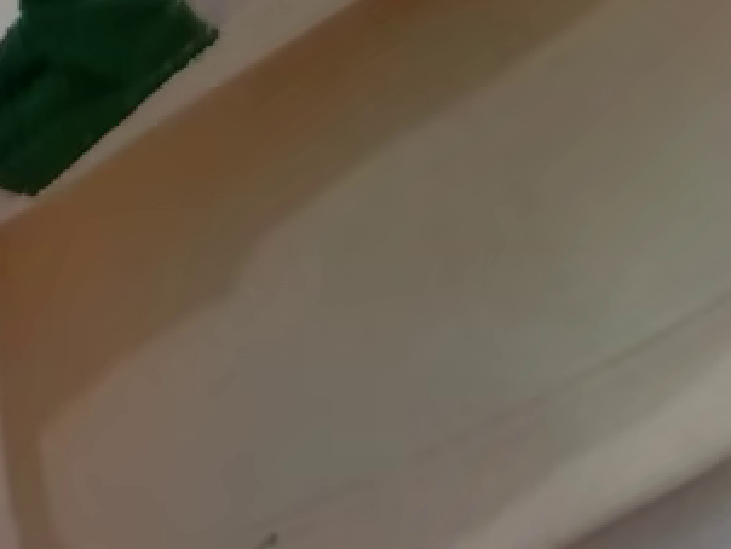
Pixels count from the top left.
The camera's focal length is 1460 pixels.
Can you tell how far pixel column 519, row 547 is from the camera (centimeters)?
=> 27.3
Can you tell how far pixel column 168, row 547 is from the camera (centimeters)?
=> 29.2
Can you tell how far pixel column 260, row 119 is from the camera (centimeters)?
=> 39.1
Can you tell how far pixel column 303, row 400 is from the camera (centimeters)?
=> 31.3
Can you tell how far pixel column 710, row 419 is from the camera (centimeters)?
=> 28.2
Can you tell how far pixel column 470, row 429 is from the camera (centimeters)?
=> 29.6
